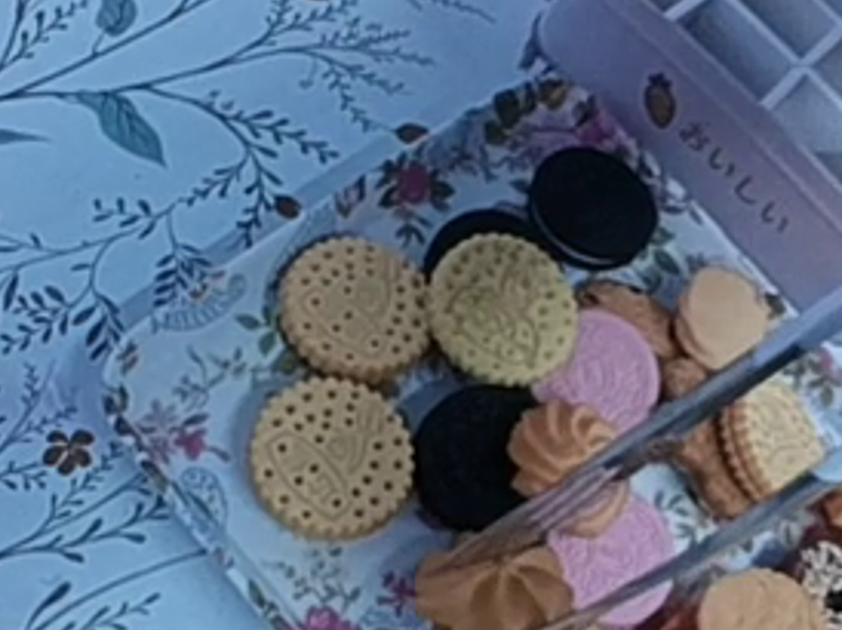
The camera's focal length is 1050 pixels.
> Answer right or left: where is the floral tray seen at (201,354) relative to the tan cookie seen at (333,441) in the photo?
Left.
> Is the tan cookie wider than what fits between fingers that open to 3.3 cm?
Yes.
